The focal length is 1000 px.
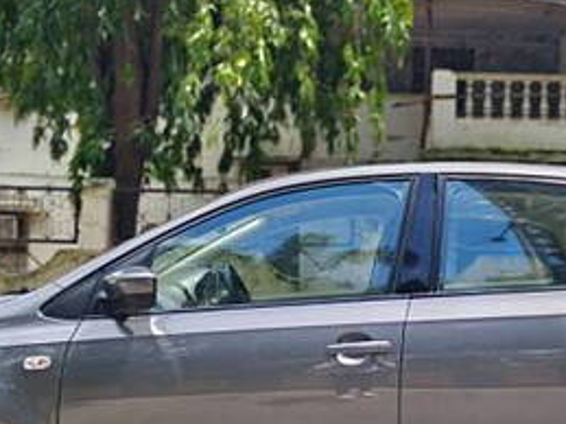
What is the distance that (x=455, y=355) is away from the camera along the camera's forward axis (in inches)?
135

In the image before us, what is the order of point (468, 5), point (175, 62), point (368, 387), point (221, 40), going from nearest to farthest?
point (368, 387)
point (221, 40)
point (175, 62)
point (468, 5)

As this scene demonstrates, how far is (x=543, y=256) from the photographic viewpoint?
3.65 meters

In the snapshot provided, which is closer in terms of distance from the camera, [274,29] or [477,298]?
[477,298]

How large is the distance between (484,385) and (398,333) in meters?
0.34

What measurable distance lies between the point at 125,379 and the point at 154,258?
1.58 feet

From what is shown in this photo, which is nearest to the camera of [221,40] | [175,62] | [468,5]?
[221,40]

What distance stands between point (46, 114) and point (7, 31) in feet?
3.19

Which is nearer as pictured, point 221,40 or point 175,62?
point 221,40

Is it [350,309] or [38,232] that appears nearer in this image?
[350,309]

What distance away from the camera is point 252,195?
3843mm

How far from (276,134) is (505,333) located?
8.20 metres

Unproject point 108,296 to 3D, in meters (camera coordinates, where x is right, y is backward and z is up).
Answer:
(-0.61, -3.59, -0.30)

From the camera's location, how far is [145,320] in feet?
11.7

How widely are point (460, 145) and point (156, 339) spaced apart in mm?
11647

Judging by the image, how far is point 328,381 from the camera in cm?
345

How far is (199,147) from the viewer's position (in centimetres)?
1093

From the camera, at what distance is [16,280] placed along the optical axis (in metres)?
11.2

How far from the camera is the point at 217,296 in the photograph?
370 centimetres

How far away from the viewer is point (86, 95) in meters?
10.8

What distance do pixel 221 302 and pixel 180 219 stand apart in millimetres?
370

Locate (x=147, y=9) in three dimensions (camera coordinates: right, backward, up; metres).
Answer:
(-1.49, -11.31, 2.25)

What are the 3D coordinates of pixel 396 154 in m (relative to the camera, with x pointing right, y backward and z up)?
(1.86, -16.29, 0.95)
